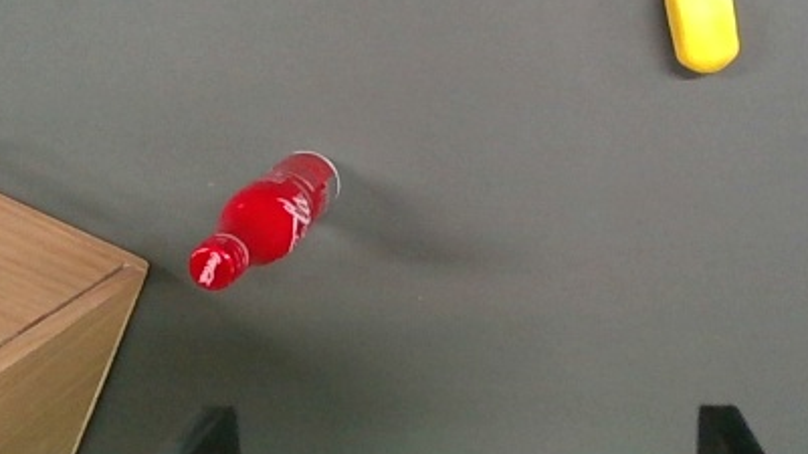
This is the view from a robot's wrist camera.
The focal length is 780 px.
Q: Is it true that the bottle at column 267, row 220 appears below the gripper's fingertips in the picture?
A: No.
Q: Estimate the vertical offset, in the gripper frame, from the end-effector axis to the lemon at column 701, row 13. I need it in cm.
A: Go 10.1 cm up.
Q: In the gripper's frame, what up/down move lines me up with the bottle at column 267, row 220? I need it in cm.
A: Move the gripper 3.1 cm down.
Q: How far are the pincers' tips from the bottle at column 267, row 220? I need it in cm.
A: 36.3 cm, roughly.
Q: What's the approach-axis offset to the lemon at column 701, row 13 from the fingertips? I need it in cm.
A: Close to 39.8 cm.
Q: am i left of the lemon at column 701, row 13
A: Yes.
